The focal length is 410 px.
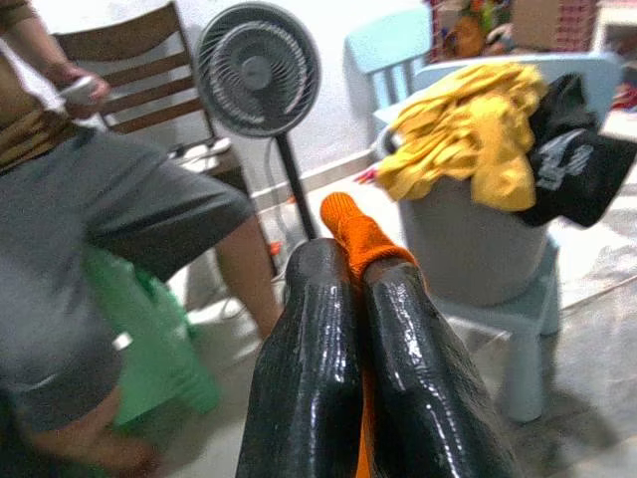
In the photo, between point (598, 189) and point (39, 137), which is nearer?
point (598, 189)

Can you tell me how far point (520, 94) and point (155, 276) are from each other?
0.717 metres

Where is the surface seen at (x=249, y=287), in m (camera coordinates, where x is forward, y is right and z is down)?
(0.971, -0.170, 0.118)

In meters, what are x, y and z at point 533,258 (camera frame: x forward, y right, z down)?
(0.710, 0.375, 0.036)

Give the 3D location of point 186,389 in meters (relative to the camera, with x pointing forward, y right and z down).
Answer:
(0.974, -0.322, 0.365)

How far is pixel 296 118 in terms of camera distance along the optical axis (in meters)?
0.876

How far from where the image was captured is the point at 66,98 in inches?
29.88

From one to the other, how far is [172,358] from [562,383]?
2.918ft

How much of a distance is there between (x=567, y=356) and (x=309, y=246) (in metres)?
1.082

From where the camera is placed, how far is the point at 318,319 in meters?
0.064

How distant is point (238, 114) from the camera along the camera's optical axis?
2.818ft

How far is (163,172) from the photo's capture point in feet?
2.685

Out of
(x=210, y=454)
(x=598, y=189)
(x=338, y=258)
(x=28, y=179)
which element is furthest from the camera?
(x=210, y=454)

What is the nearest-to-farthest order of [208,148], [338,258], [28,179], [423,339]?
1. [423,339]
2. [338,258]
3. [28,179]
4. [208,148]

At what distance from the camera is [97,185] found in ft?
2.469

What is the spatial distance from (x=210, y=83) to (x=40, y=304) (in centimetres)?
51.7

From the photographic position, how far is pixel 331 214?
107 mm

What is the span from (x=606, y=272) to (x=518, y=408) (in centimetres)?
55.1

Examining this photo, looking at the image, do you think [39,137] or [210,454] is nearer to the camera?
[39,137]

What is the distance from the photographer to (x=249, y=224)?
34.90 inches

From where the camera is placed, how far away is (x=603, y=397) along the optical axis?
2.847ft

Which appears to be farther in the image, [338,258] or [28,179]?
[28,179]
